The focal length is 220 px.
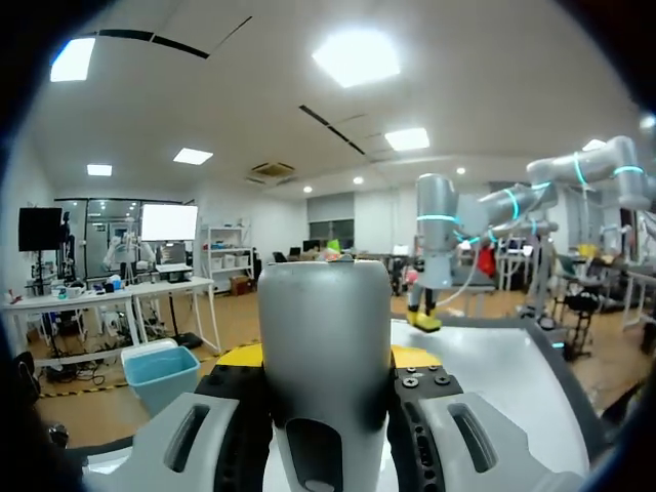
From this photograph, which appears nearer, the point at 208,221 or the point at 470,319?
the point at 470,319

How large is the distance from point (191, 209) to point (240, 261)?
3010 mm

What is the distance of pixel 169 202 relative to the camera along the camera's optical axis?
13.872 feet

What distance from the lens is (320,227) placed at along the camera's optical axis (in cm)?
620.3

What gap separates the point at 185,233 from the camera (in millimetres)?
1841

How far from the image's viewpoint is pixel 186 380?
927 millimetres

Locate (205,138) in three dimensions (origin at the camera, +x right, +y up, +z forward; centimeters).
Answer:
(-186.8, 168.5, 244.5)

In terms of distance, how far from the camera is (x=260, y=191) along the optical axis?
17.536 feet

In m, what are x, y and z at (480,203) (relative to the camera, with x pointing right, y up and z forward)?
(0.397, 0.137, 0.479)

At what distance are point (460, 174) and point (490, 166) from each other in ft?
2.58

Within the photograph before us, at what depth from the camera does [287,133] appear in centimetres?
271.5

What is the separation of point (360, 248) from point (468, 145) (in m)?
3.75

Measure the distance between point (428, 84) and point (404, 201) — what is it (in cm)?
366.6

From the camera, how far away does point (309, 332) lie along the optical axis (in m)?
0.07

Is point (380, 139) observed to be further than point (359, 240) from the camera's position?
No

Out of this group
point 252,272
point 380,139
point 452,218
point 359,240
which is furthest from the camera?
point 359,240

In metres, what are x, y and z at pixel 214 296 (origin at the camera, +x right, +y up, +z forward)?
(-2.501, -0.902, 4.040)

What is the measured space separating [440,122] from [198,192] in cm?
493.2

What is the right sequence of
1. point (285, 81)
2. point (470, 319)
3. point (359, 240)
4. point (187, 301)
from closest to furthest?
point (470, 319), point (285, 81), point (187, 301), point (359, 240)

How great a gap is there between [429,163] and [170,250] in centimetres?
427.7

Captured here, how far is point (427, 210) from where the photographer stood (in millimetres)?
483

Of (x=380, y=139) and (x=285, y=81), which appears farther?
(x=380, y=139)

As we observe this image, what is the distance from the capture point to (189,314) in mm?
2919
